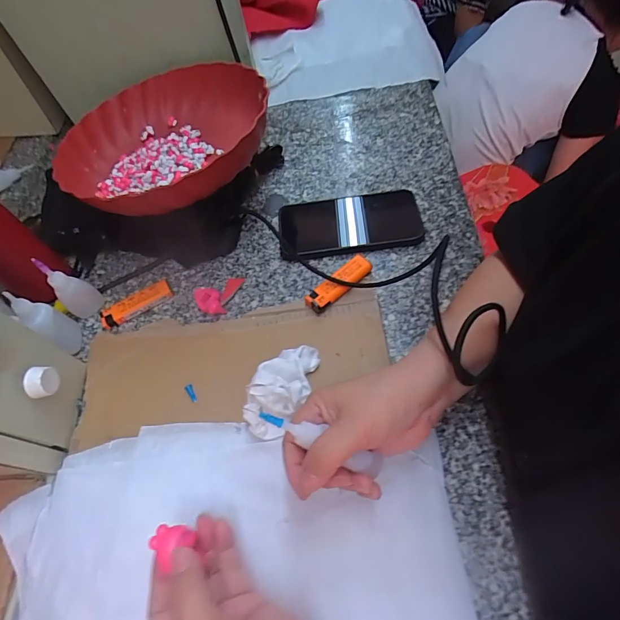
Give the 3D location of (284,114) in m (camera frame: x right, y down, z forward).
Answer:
(-0.038, -0.298, 0.588)

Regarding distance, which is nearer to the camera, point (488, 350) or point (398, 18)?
point (488, 350)

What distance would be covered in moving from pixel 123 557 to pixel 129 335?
0.687 feet

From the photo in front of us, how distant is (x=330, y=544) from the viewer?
0.295 metres

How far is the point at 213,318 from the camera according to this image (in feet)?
1.372

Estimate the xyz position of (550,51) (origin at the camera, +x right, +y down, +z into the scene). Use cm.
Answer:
(57.9, -62.4, 93.1)

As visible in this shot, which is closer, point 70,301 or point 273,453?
point 273,453

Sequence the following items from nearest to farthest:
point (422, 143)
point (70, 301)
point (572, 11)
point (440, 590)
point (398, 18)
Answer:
point (440, 590) < point (70, 301) < point (422, 143) < point (398, 18) < point (572, 11)

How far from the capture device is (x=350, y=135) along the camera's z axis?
0.546m

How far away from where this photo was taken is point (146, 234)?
45.1 centimetres

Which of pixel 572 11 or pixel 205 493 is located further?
pixel 572 11

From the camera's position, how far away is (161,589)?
0.244m

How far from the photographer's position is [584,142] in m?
0.982

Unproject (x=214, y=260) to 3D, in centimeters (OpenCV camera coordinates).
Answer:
(-11.4, -5.9, 45.9)

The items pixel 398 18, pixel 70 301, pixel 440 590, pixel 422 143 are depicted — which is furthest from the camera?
pixel 398 18

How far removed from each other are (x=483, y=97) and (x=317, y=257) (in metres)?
0.808

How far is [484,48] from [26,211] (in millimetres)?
1089

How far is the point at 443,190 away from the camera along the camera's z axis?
476mm

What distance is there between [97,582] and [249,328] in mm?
238

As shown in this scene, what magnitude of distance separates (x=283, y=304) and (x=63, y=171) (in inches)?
11.31

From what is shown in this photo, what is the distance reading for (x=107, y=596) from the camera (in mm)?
286

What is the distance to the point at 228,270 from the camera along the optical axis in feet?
1.478

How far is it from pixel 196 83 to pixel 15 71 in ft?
0.955
